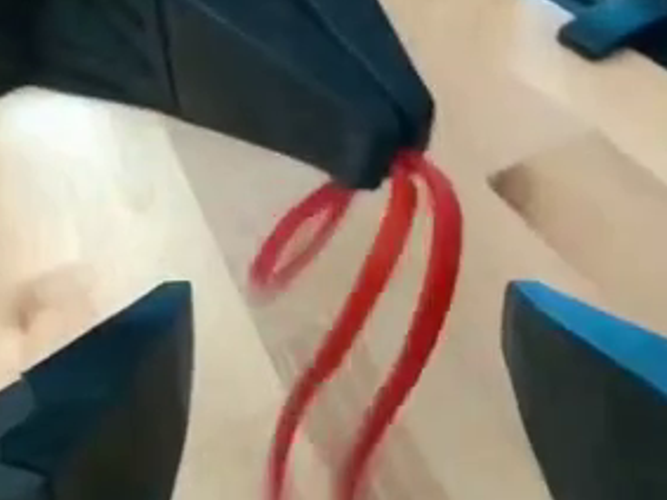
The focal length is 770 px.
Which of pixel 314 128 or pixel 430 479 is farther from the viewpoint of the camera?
pixel 430 479

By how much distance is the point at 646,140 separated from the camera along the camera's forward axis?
27.3 cm

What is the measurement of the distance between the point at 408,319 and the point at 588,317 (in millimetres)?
139

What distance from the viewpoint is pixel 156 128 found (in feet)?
1.089

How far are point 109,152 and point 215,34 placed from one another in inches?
9.77

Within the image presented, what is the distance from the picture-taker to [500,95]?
0.307m

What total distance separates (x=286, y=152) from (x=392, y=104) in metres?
0.020

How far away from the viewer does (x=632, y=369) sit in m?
0.080

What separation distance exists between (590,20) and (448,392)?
192 millimetres

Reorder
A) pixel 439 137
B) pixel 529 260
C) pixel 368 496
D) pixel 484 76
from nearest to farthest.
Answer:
pixel 368 496
pixel 529 260
pixel 439 137
pixel 484 76

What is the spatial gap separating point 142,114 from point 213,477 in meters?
0.192

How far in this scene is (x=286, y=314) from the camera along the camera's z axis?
243 millimetres

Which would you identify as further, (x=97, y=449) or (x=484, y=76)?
(x=484, y=76)

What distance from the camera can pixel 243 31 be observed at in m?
0.091

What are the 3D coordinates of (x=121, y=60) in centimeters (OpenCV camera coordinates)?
(-3.3, -2.9, 11.4)

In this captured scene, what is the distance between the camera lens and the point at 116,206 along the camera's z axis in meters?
0.297

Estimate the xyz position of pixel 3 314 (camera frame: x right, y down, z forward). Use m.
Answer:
(-0.116, 0.023, 0.263)

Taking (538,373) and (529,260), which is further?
(529,260)

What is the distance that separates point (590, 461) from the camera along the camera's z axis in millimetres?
87

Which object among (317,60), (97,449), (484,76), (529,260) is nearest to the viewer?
(97,449)

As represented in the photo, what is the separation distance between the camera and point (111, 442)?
70 mm

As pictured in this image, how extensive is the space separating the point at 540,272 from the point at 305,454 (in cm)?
9.1

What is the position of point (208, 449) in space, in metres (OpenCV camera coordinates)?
(-0.035, 0.054, 0.211)
